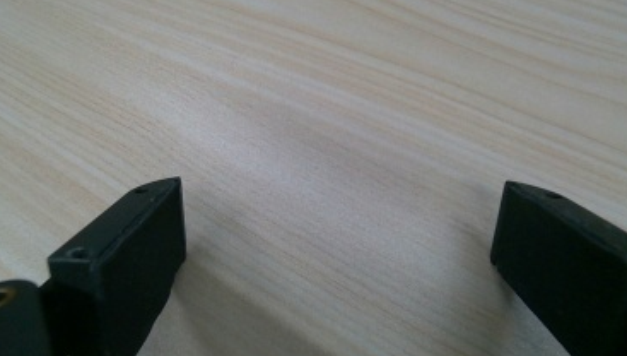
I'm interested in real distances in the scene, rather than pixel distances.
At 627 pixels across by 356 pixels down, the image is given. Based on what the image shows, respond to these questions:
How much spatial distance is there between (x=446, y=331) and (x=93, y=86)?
137 mm

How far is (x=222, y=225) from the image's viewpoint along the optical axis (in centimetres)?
10.7

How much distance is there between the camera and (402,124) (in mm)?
124

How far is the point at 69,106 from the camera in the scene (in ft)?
0.410

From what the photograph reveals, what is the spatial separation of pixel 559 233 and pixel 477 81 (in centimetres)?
8.0

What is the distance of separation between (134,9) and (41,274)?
0.351 feet

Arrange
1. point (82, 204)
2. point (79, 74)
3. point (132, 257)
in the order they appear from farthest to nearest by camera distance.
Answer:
point (79, 74), point (82, 204), point (132, 257)

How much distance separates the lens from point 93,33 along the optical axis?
0.141 metres

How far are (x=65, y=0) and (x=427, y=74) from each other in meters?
0.150

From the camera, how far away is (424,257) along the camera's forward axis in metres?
0.104

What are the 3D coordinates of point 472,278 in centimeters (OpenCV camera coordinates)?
(4.3, 2.7, 10.2)

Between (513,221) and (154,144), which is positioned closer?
(513,221)

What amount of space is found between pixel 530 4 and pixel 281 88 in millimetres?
110

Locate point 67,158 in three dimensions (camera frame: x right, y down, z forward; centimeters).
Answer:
(-7.9, -0.6, 11.6)

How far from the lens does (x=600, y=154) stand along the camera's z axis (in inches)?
4.72

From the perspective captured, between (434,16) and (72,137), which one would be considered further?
(434,16)

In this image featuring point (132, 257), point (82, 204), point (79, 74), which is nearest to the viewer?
point (132, 257)

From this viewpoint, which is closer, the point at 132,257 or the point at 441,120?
the point at 132,257

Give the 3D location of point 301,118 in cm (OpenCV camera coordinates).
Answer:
(-0.4, -2.0, 12.4)

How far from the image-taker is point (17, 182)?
11.2 cm

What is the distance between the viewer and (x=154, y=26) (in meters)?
0.143

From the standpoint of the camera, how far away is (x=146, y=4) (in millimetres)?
149
